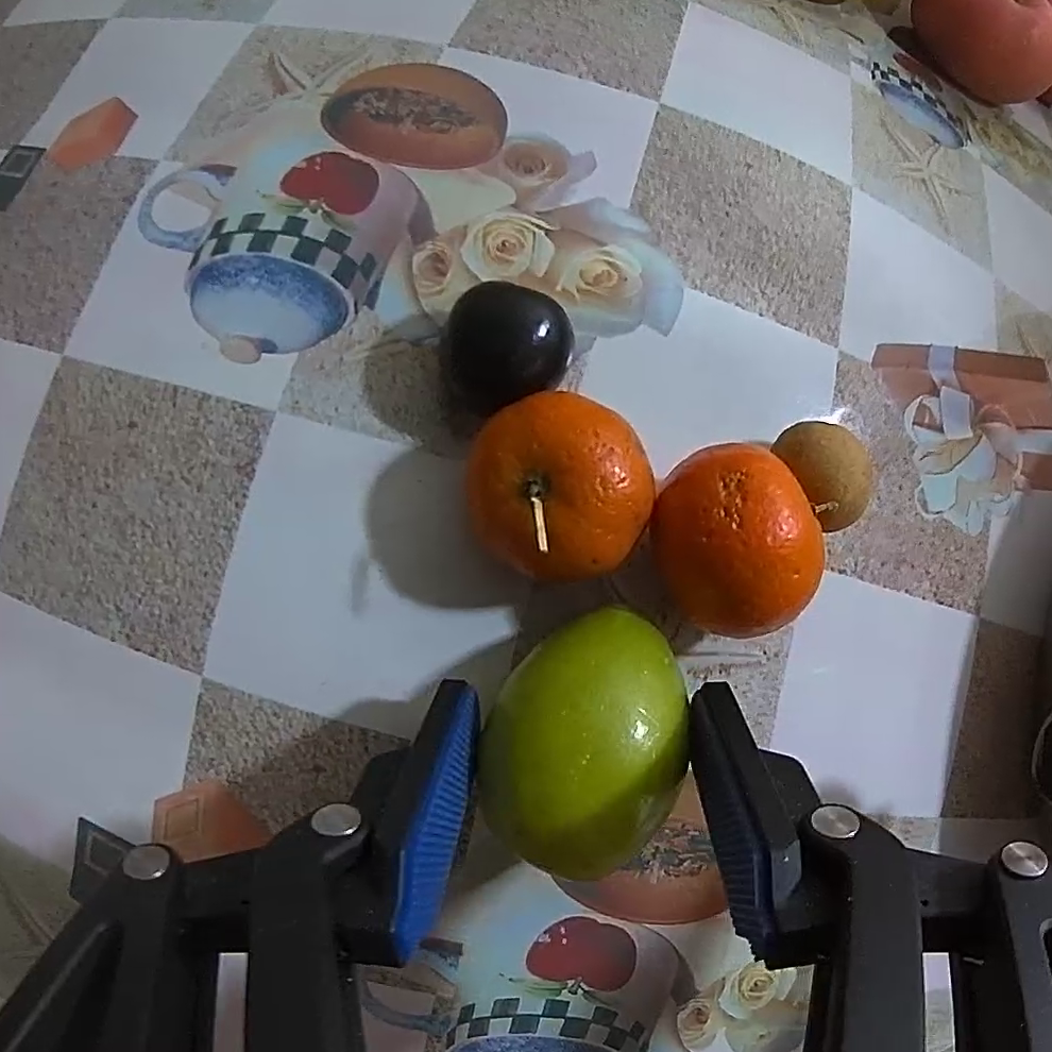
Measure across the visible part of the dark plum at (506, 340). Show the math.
Actual size ≈ 2.8 cm
Edge pixels: (441, 370), (566, 313)
Size in the image = √((566 − 441)² + (370 − 313)²) = 137 px
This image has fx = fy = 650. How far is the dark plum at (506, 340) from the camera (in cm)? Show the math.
Distance = focal length × actual size ÷ size in the image = 650 × 2.8 ÷ 137 = 13.3 cm
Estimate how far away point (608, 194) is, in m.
0.159
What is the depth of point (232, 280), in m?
0.136
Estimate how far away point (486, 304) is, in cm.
12.7
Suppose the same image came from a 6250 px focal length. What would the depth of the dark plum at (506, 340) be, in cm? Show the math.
Distance = focal length × actual size ÷ size in the image = 6250 × 2.8 ÷ 137 = 127.7 cm
